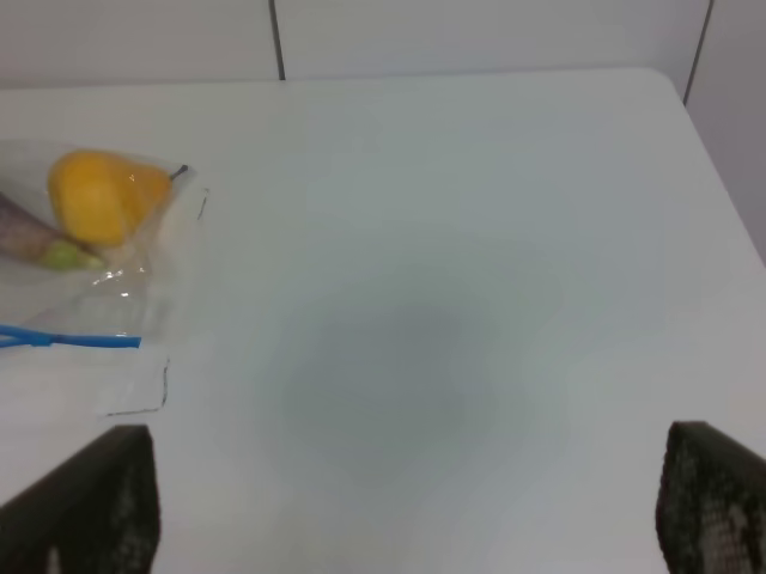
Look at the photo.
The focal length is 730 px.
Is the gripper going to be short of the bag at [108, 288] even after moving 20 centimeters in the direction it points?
Yes.
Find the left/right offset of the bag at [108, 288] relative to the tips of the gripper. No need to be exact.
7 inches to the left.
